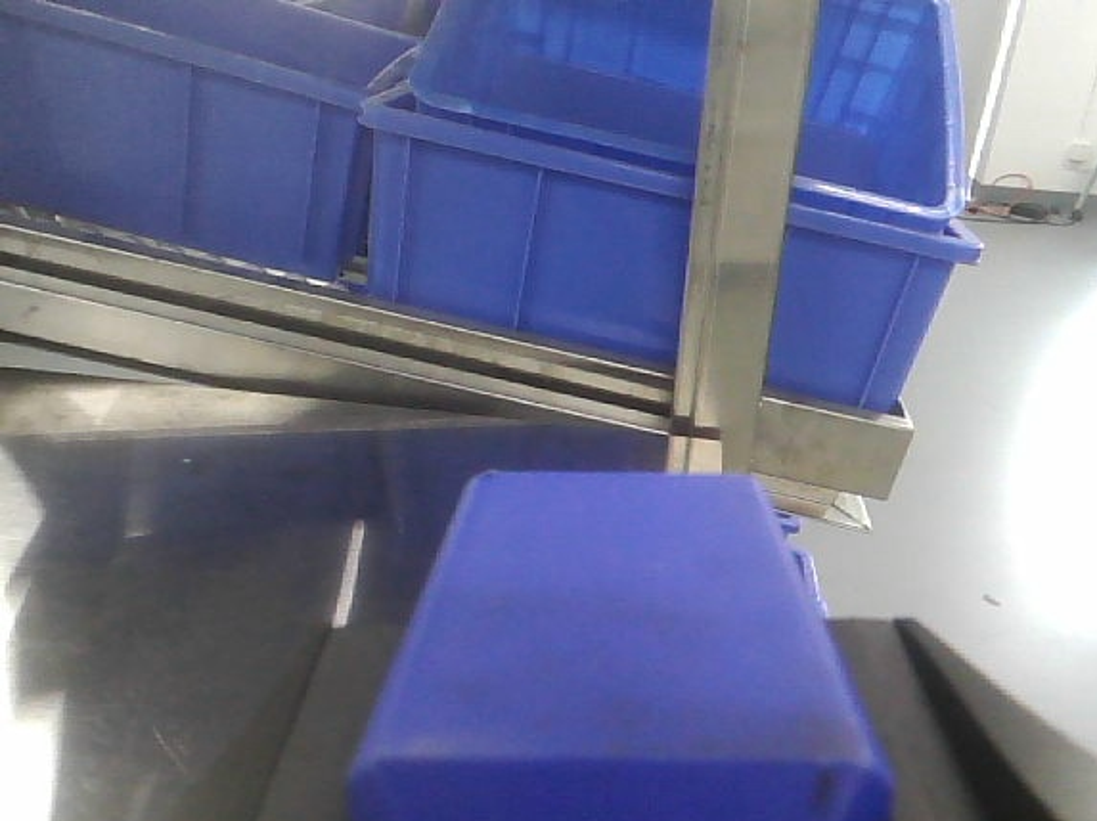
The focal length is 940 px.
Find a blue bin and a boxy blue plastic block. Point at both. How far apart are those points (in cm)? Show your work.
Blue bin: pixel (188, 123), depth: about 75.8 cm
Boxy blue plastic block: pixel (619, 728), depth: about 7.3 cm
Offset across the image: about 43.0 cm
Depth offset = 75.8 - 7.3 = 68.5 cm
Total distance = sqrt(offset across the image^2 + depth offset^2) = sqrt(43.0^2 + 68.5^2) = 80.9 cm
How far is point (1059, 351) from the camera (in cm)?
314.7
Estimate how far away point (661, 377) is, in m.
0.739
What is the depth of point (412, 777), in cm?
6.9
